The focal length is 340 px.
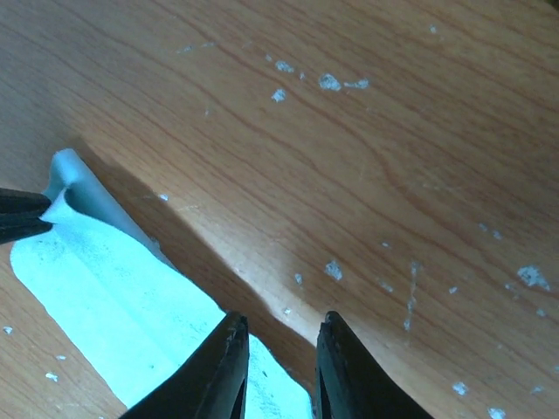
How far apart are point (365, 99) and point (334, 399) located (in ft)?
0.268

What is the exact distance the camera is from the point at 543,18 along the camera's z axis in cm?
9.0

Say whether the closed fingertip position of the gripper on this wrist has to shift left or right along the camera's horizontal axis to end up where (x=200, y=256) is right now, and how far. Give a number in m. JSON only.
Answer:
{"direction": "left", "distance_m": 0.030}

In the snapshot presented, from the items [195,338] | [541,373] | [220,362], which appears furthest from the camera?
[195,338]

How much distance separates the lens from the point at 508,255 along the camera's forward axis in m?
0.097

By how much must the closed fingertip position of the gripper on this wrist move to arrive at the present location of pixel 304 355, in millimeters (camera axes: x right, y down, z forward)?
(7, 18, 21)

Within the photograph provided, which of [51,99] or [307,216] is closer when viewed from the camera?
[307,216]

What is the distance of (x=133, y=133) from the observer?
127 millimetres

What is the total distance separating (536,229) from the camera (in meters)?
0.095

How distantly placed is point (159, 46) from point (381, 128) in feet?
0.272

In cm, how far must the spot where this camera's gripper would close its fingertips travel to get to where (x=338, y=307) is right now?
2.4

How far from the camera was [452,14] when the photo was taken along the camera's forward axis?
9.5cm

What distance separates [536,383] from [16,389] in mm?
207

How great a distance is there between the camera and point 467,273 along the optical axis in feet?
0.330

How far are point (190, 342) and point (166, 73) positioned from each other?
3.85 inches

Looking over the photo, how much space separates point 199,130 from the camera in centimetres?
12.0

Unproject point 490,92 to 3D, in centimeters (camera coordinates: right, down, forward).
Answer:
(5.9, -3.2, 9.5)

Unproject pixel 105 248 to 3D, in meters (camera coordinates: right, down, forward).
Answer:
(-0.064, 0.015, 0.125)

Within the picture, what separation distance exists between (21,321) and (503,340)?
0.190 meters

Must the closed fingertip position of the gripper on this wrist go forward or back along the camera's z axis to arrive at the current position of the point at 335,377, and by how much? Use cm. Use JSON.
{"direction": "back", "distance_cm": 2.7}

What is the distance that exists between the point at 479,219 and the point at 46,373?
183 mm

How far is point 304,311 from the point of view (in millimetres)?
115

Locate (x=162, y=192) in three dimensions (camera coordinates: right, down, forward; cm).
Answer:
(-4.3, -0.6, 12.6)

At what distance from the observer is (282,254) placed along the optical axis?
116 millimetres

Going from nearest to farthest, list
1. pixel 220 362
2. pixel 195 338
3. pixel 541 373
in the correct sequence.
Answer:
pixel 220 362, pixel 541 373, pixel 195 338

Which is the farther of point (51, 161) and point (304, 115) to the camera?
point (51, 161)

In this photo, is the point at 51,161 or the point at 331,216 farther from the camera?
the point at 51,161
